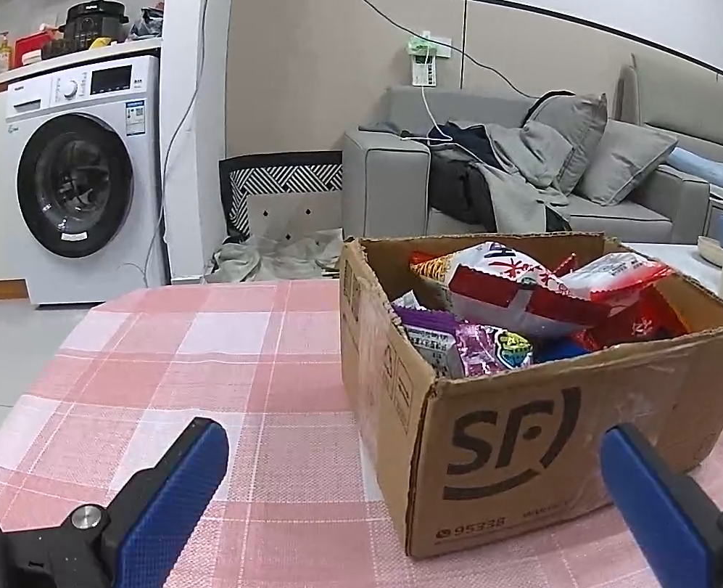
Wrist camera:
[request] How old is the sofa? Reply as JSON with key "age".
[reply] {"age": "can't tell from the photo"}
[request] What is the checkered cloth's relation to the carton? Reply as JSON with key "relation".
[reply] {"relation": "the cloth is under the carton"}
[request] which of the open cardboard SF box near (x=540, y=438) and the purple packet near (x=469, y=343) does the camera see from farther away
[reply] the purple packet
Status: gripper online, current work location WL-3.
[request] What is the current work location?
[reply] The current work location is WL-3.
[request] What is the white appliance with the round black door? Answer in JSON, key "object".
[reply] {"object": "washing machine"}
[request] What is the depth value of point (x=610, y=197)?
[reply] approx. 183.0 cm
